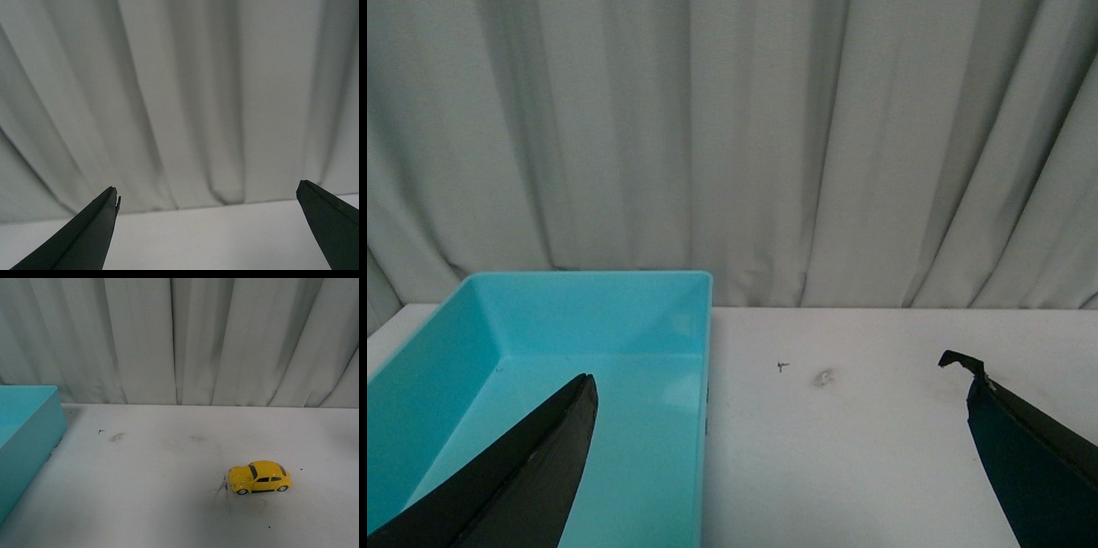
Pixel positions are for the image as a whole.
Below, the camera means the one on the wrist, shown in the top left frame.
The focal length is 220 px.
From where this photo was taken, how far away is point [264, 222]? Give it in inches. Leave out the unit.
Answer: 15.1
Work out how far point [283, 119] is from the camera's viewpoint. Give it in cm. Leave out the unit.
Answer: 27.4
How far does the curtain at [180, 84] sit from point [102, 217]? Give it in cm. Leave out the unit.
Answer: 20.5
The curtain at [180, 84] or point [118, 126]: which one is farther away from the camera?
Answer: point [118, 126]
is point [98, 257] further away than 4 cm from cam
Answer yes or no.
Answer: yes
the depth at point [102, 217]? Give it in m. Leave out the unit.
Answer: 0.084
